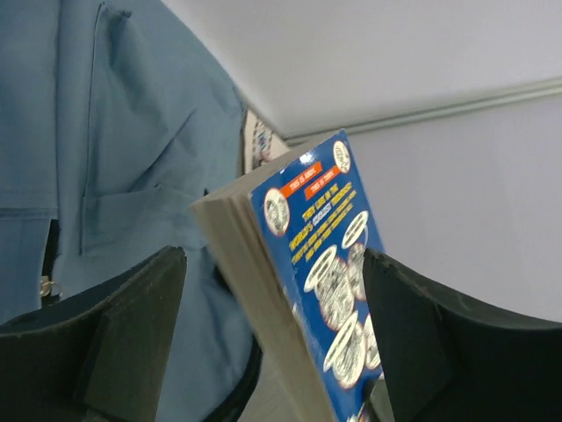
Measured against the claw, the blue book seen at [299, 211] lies right.
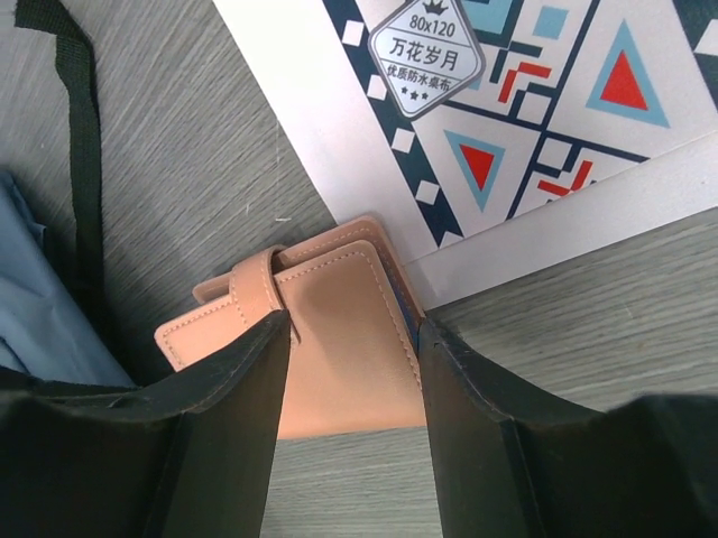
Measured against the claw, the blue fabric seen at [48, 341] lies left.
